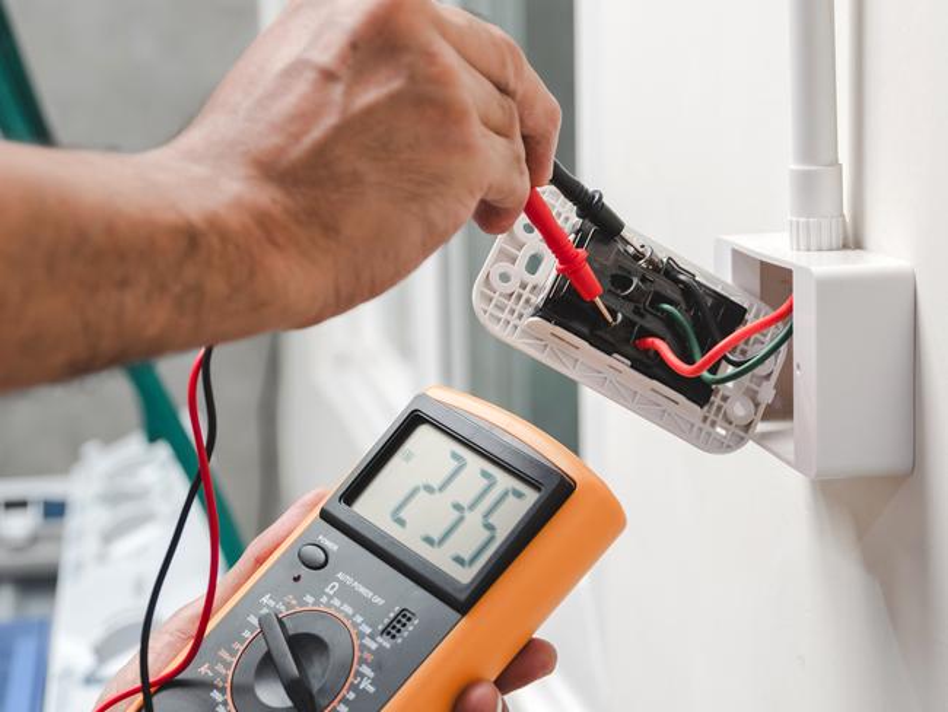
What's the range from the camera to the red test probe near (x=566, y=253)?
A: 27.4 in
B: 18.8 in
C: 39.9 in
A: 27.4 in
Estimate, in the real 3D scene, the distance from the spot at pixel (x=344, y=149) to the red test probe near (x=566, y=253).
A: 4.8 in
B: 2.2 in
A: 4.8 in
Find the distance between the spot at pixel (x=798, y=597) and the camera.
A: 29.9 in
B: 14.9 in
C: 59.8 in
A: 29.9 in
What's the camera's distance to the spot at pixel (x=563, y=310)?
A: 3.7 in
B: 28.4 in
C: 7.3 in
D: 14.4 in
B: 28.4 in
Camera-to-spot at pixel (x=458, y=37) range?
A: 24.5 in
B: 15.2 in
A: 24.5 in
